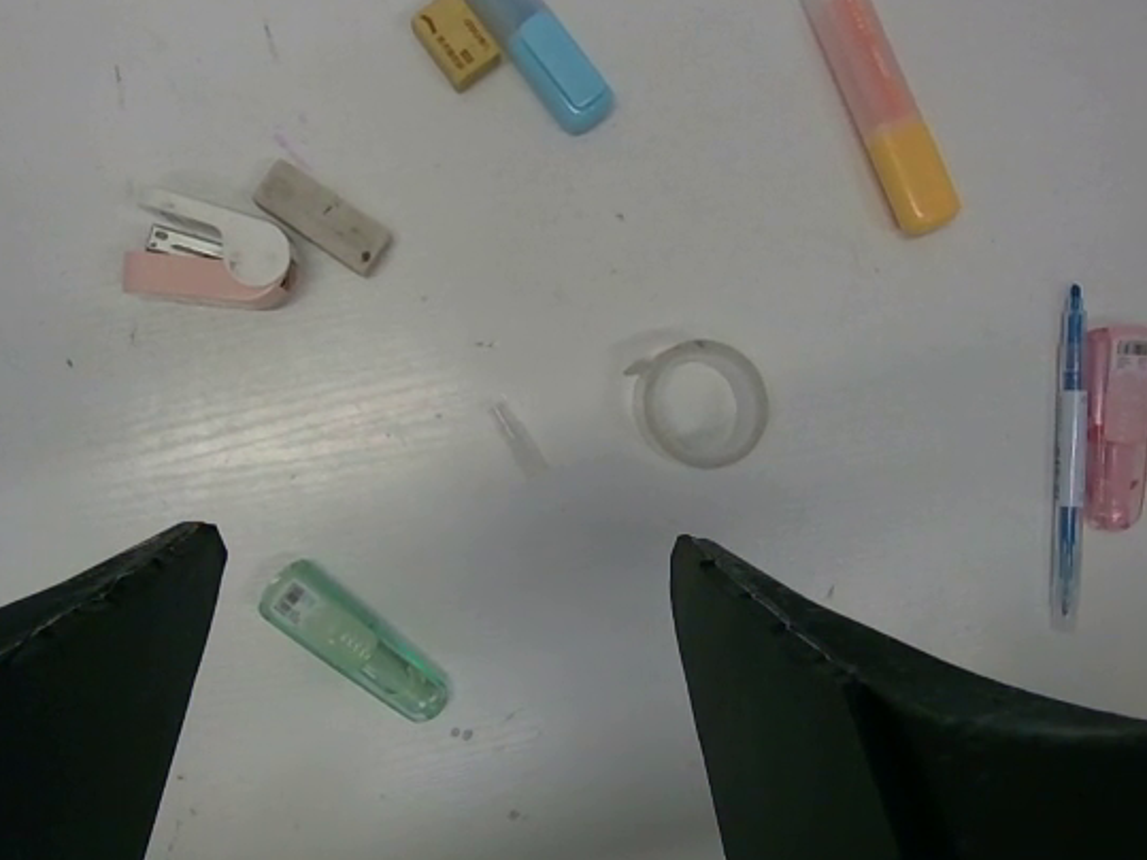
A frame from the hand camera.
Please, the length of the grey eraser near x=322, y=220?
Maybe 56 mm.

Exceeds 10 mm in width: the grey eraser near x=322, y=220? Return a boolean.
true

would the green marker near x=358, y=646 be more than 40 mm across
Return a boolean.
false

Would the tan eraser near x=458, y=39 make it through a 50 mm-wide passage? Return a boolean.
true

In the actual world, the blue marker near x=528, y=32 is how far from the orange marker near x=879, y=92?
Somewhere around 143 mm.

Guess the length of the green marker near x=358, y=646.
It measures roughly 85 mm.

Please estimate the real-world length of the tan eraser near x=458, y=39, taking its longest visible dimension.
That's around 36 mm.

